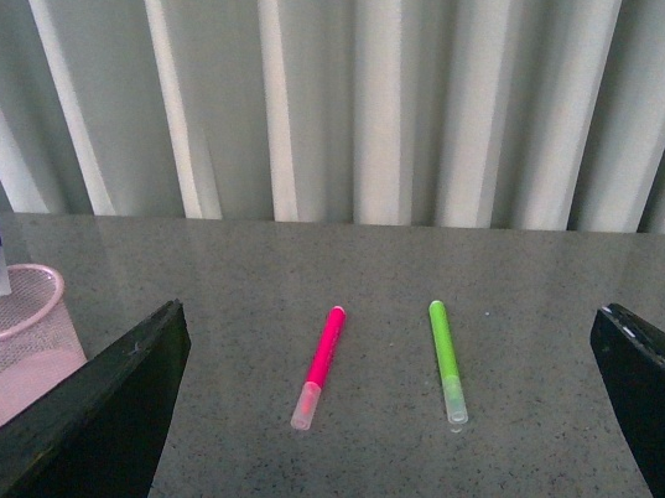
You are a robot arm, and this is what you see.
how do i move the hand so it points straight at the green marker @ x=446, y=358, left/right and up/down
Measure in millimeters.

You'd go 83 mm right and 262 mm down.

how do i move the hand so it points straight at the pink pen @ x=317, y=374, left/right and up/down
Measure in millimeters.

You'd go 29 mm left and 262 mm down.

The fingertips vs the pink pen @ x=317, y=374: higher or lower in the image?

In the image, the fingertips appear higher than the pink pen @ x=317, y=374.

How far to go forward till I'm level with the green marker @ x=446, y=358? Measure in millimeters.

Still 231 mm.

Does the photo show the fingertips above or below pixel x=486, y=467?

The fingertips appear above pixel x=486, y=467 in the photo.

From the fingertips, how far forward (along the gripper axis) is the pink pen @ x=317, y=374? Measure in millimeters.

214 mm or so.

